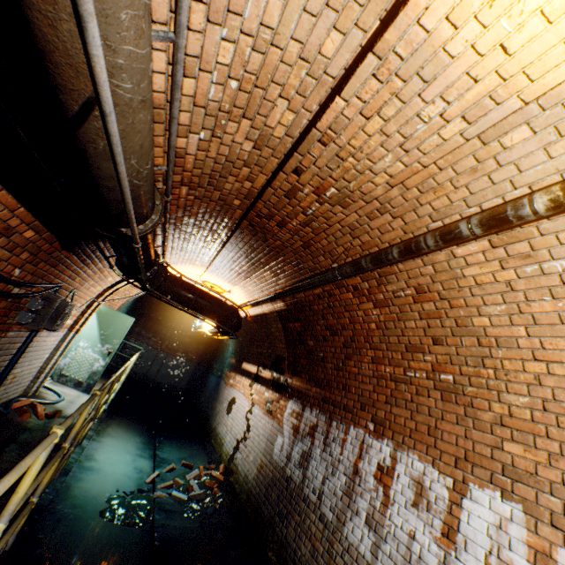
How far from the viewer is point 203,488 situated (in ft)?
20.6

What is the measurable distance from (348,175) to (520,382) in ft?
7.19

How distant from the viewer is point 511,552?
206cm

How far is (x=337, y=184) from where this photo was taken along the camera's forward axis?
8.34 feet

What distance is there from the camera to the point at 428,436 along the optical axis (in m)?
2.93

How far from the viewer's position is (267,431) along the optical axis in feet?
19.7

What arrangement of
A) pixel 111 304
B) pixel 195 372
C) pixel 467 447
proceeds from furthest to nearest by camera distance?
pixel 195 372 → pixel 111 304 → pixel 467 447

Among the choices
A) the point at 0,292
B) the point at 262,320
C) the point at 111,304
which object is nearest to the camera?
the point at 0,292

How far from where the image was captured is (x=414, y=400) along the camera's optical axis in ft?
10.4

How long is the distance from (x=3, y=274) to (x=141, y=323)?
12.2m

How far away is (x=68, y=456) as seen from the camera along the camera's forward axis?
3.45 metres

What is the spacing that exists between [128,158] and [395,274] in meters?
2.70

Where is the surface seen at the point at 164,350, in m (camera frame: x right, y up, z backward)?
(-5.94, -3.45, -14.24)

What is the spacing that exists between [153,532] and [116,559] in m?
0.79

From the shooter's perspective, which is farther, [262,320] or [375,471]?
[262,320]

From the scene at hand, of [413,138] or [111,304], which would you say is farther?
[111,304]

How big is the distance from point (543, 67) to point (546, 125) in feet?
1.27

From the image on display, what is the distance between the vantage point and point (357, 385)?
161 inches

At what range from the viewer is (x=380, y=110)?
181cm

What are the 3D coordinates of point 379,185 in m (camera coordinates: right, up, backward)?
(0.81, 0.81, -2.37)

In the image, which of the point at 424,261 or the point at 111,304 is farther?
the point at 111,304

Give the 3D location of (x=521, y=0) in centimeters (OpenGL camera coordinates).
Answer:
(99, 117, -118)

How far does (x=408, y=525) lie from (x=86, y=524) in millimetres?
4743
